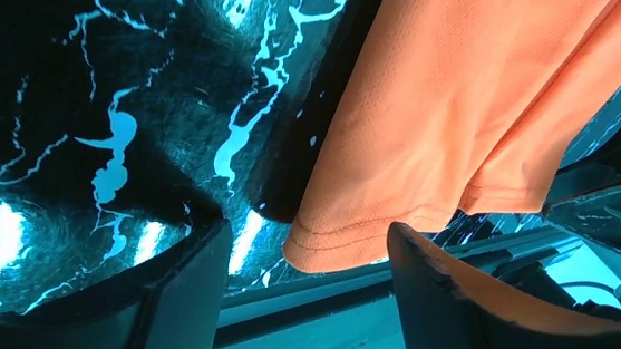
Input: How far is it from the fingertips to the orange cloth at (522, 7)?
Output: Approximately 0.105 meters.
